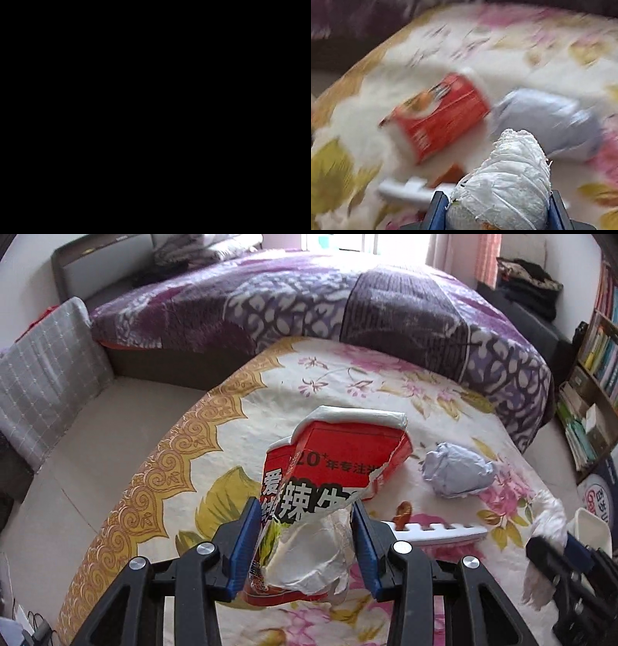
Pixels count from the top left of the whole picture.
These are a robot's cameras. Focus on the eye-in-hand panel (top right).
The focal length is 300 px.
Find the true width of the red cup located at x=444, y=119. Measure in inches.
It's about 2.2 inches across.
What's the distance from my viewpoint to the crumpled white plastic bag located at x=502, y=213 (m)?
0.101 meters or so.
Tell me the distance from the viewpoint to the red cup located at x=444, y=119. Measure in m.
About 0.269 meters.
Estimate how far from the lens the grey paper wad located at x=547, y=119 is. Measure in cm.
Its depth is about 23.0 centimeters.
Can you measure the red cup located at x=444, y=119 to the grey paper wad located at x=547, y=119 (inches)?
About 3.7 inches.
